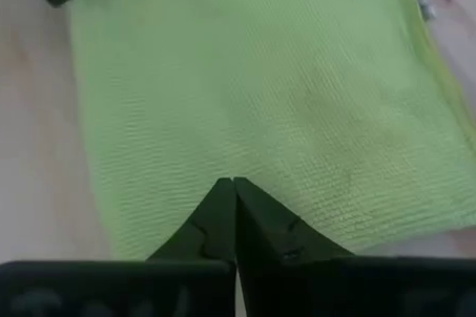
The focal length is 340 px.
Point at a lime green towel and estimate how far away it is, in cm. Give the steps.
Location: (264, 76)
Edge pixels: (81, 101), (457, 89)
Size in pixels = √((457 - 81)² + (101 - 89)²) = 376 px
True size ≈ 15.8 cm
Distance = focal length × true size / size in pixels = 340 × 15.8 / 376 = 14.3 cm
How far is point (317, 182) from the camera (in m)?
0.126
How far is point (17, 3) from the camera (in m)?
0.171
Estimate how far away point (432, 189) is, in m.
0.123
